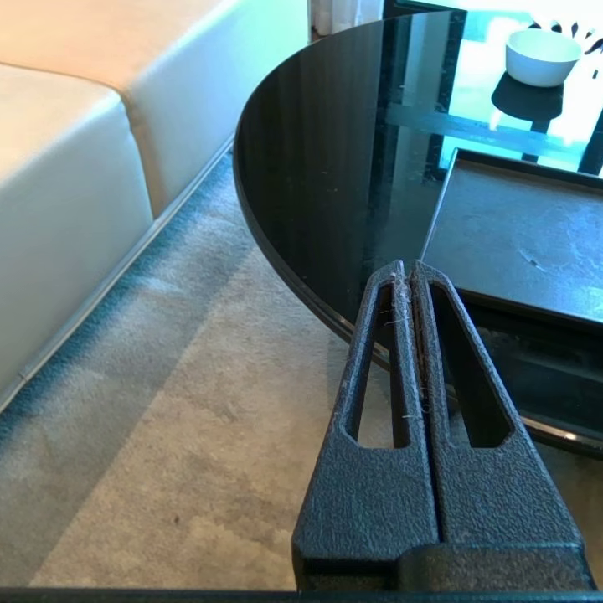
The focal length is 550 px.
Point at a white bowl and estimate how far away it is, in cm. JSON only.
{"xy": [544, 53], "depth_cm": 87.3}
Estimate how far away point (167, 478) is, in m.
0.834
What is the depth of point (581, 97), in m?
0.824
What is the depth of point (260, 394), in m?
0.946
